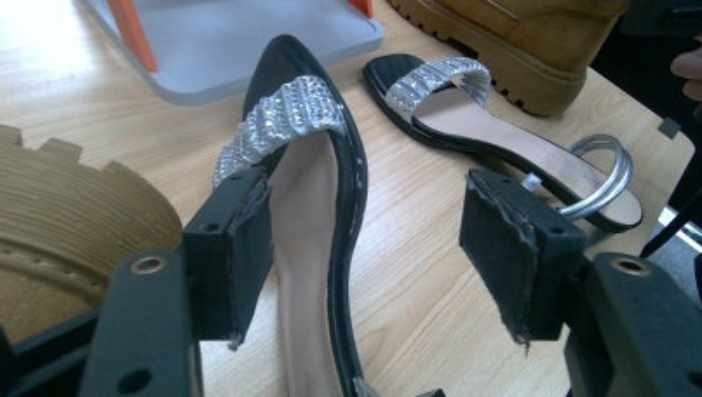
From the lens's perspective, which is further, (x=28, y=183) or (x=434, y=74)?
(x=434, y=74)

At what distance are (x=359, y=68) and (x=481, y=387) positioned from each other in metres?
0.283

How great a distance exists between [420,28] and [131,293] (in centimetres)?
45.6

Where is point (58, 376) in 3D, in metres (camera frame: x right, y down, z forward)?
(-0.048, 0.029, 0.060)

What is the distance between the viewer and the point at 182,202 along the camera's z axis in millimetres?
227

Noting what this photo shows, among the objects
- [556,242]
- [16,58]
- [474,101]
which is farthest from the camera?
[474,101]

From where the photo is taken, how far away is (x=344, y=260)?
15.9 cm

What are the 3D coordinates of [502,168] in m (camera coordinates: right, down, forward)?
(0.135, -0.027, 0.339)

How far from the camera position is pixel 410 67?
13.65 inches

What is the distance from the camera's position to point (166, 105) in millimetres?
268

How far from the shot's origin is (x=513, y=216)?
87 mm

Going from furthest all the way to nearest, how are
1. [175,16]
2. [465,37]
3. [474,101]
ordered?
[465,37], [474,101], [175,16]

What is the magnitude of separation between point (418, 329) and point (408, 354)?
0.017 meters

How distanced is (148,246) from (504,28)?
0.385 metres

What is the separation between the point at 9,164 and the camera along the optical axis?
0.396ft

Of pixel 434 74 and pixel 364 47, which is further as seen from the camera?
pixel 364 47

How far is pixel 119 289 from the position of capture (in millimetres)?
65

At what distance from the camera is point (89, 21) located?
294mm

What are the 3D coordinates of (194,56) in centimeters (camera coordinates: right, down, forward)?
(-12.2, -11.1, 29.2)

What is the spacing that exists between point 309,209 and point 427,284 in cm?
10.2

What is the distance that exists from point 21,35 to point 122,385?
331 millimetres

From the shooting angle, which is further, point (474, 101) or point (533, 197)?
point (474, 101)

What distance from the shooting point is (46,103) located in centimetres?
23.9
